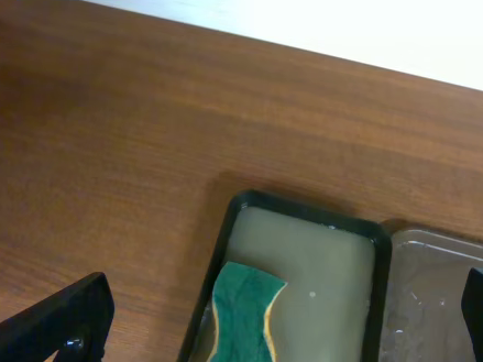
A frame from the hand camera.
For the fingertips to be even with the green sponge at (247, 288), the arm must advance 20.6 cm.
I need to move sideways to line up with the small black tray at (251, 198), and the move is 4.7 cm to the left.
The left/right gap between the gripper fingers and the green sponge at (247, 288) measures 4.5 cm to the left.
Projected onto the approach axis, the distance from the fingertips to the small black tray at (251, 198) comes to 29.9 cm.
